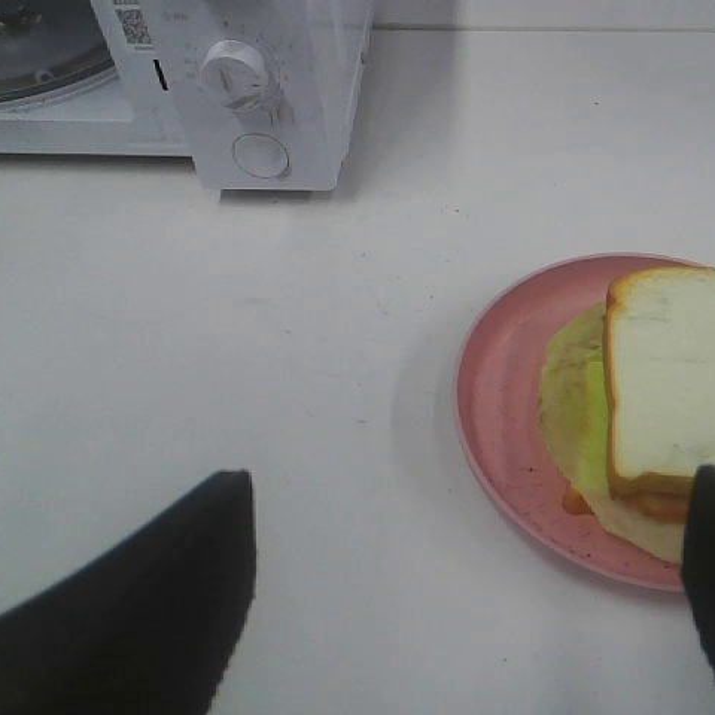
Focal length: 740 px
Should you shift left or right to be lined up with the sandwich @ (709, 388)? right
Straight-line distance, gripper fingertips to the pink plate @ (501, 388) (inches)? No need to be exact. ~12 in
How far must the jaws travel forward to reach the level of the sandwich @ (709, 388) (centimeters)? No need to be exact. ~23 cm
